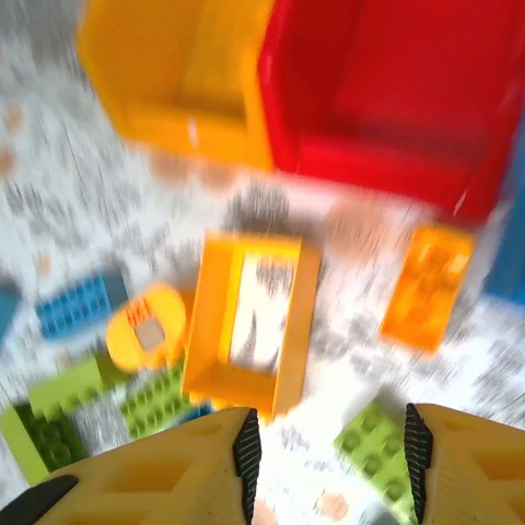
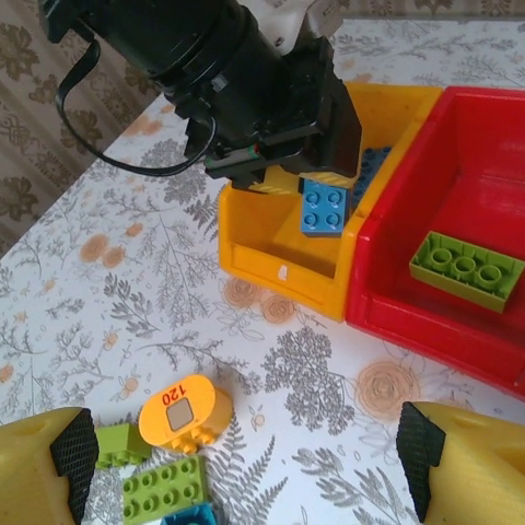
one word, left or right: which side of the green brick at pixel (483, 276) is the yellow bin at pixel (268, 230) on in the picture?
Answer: left
